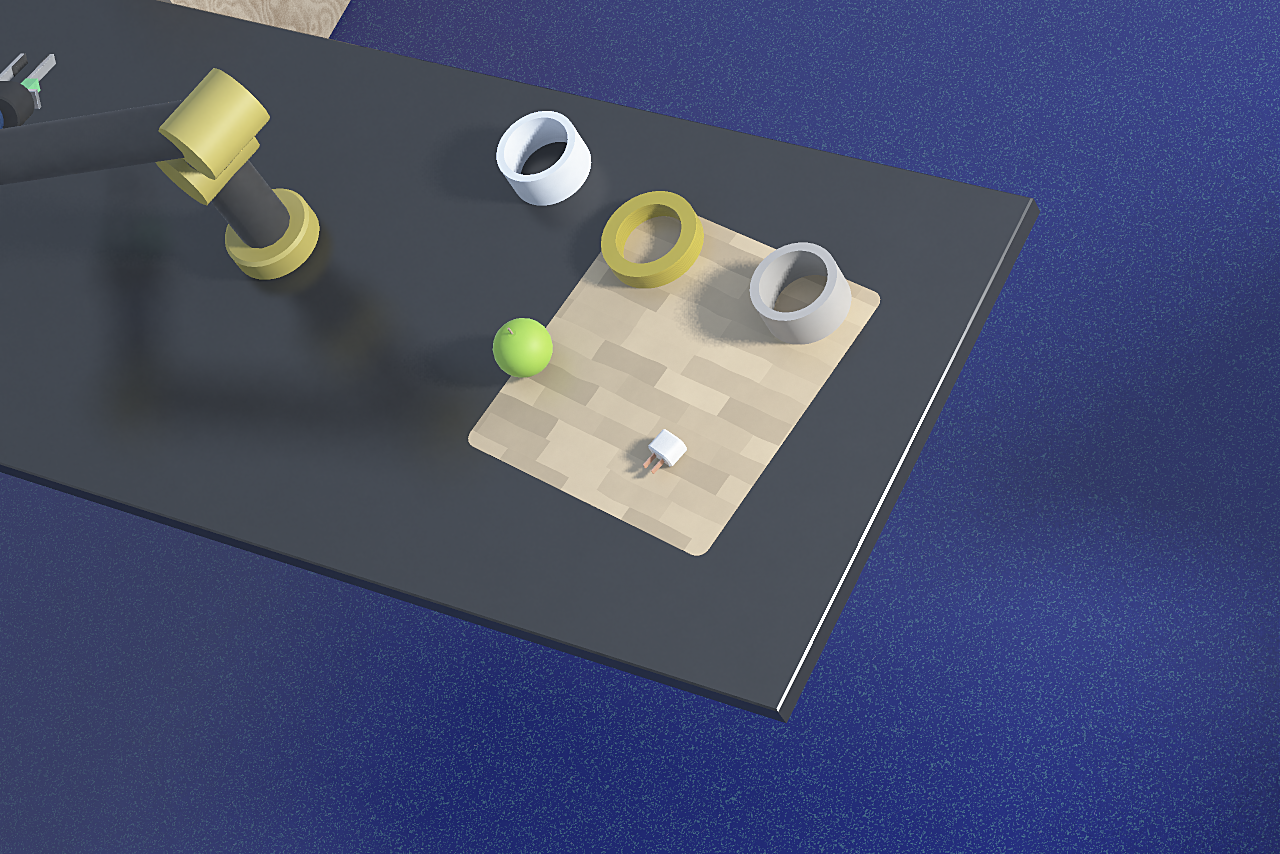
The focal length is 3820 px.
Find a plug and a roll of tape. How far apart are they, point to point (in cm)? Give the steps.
Plug: pixel (665, 450), depth ≈ 396.7 cm
Roll of tape: pixel (788, 271), depth ≈ 403.0 cm
Offset in the image plane ≈ 22.9 cm
Depth offset = 403.0 - 396.7 = 6.3 cm
Distance = sqrt(offset in the image plane^2 + depth offset^2) = sqrt(22.9^2 + 6.3^2) = 23.8 cm
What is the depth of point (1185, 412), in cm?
472.6
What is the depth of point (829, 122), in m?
5.163
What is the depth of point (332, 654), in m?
5.011
